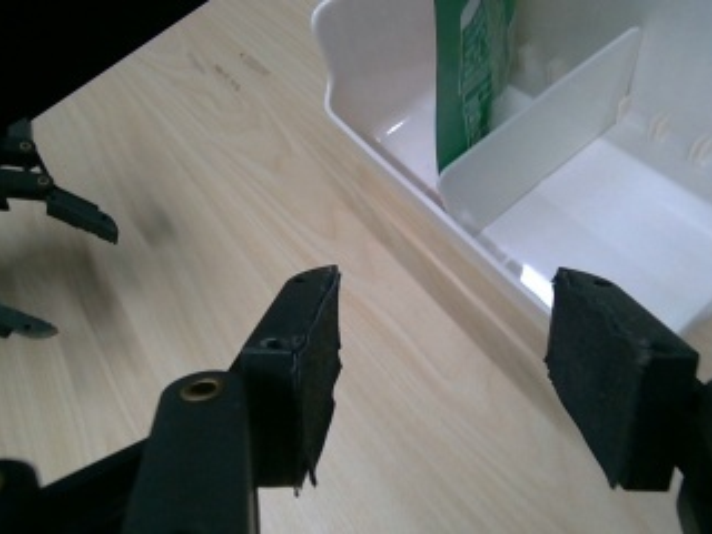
* **packet pixel:** 472,67
* **viewer distance to the white divider @ 544,125:** 23 cm
* **the spot at pixel 608,90 depth (from camera):** 24 cm
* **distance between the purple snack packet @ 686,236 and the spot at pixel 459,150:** not in view
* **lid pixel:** lid not found
